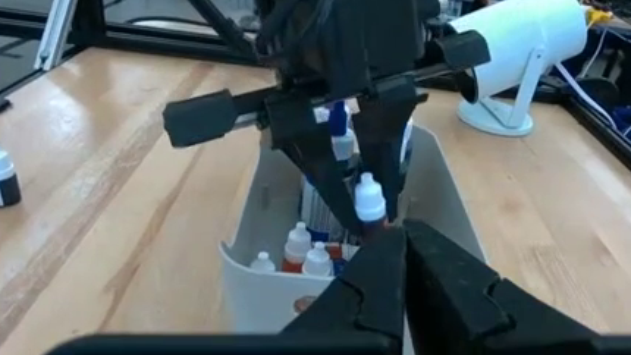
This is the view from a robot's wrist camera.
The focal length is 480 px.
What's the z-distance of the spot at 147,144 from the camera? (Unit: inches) Close to 19.1in.
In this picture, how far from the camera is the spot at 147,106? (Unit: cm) Roughly 55.7cm from the viewpoint.
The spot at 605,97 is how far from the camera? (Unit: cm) 68.5cm or so.
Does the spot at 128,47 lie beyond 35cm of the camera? Yes
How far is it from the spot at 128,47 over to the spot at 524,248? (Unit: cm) Roughly 60.8cm in a straight line.
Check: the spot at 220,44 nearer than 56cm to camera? No
